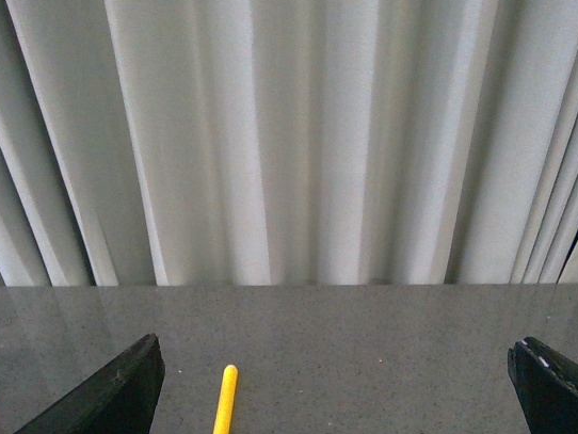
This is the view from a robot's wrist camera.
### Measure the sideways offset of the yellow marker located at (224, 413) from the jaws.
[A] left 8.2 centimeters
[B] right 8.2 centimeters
A

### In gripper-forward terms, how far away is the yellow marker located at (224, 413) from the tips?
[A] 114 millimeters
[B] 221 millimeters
B

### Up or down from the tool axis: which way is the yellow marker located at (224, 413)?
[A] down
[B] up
A

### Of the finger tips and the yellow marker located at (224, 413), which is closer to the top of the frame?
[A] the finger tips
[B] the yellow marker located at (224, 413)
A

